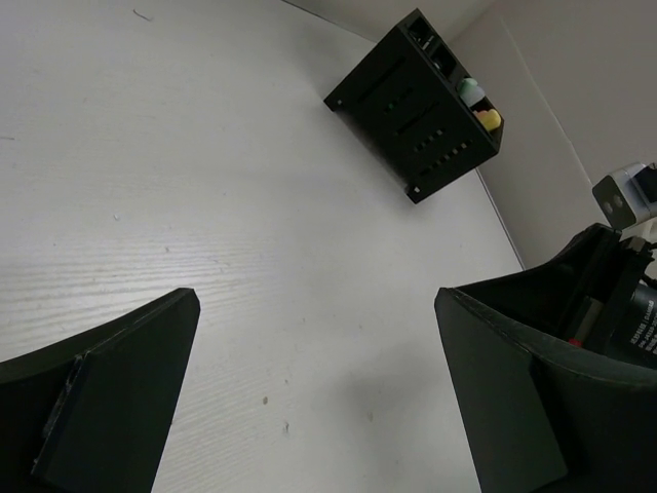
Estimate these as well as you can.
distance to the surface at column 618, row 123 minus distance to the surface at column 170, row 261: 34 cm.
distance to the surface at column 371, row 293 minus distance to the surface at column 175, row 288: 13 cm.
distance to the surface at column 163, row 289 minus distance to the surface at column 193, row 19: -14 cm.
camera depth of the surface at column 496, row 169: 79 cm.
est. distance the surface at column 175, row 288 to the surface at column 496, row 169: 69 cm.
